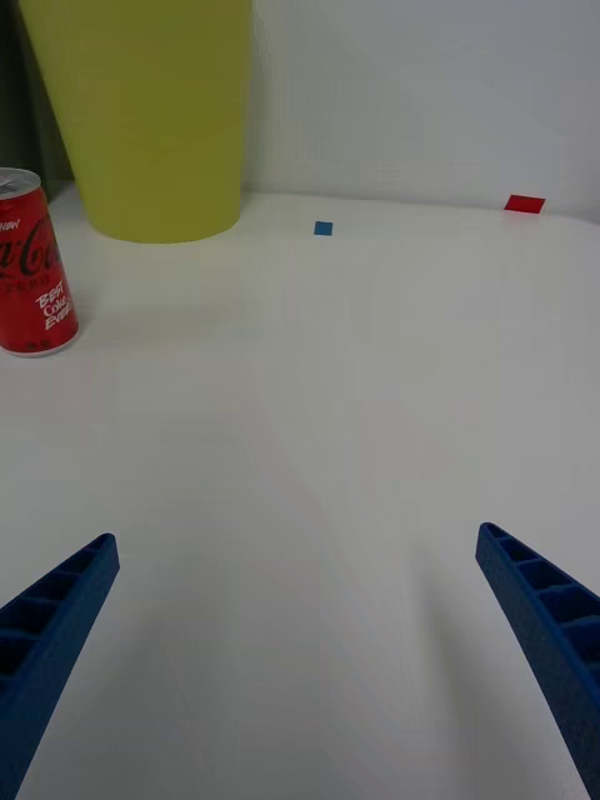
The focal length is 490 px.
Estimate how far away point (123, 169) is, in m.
0.420
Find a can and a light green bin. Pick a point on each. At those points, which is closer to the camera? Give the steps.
Can: pixel (34, 270), depth ≈ 28.5 cm
Light green bin: pixel (151, 113), depth ≈ 39.0 cm
Compare the depths: 28.5 < 39.0
Closer: can
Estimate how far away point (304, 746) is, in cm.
16.5
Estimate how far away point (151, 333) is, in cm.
35.2
